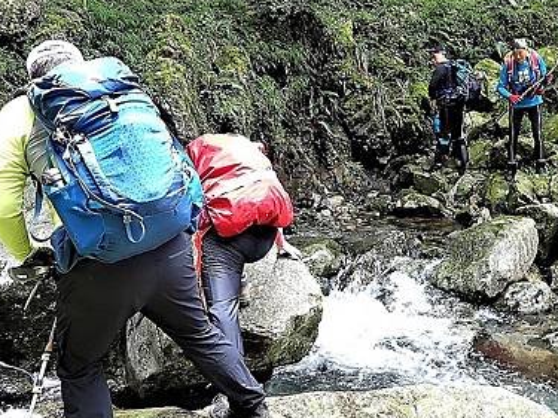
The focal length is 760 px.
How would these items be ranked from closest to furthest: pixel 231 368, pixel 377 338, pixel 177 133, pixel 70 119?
pixel 70 119 → pixel 231 368 → pixel 377 338 → pixel 177 133

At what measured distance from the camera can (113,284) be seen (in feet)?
11.1

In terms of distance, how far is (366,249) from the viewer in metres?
10.7

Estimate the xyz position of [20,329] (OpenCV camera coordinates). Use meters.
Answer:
(-2.24, 1.05, 6.74)

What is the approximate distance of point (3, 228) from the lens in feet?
11.2

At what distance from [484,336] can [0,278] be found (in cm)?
490

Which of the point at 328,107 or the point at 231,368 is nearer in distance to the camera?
the point at 231,368

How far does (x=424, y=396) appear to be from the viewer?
4.46 m

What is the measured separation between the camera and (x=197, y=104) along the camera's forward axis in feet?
42.4

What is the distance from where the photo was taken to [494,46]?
64.5ft

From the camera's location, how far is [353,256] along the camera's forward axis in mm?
10338

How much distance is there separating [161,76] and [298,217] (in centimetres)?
323

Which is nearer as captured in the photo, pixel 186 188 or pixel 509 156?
pixel 186 188

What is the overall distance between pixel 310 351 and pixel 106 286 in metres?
4.13

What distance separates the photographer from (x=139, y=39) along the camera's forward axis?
1342 cm

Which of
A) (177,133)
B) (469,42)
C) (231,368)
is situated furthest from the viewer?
(469,42)

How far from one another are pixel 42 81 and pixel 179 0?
13.0m

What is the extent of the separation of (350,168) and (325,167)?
0.59m

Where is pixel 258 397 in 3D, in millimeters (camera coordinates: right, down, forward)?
(-110, 1012, 4081)

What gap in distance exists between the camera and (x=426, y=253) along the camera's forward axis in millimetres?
10506

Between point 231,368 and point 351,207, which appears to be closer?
point 231,368

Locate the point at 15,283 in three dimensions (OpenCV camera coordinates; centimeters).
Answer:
(-225, 64, 666)

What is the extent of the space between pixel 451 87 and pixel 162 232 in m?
10.9
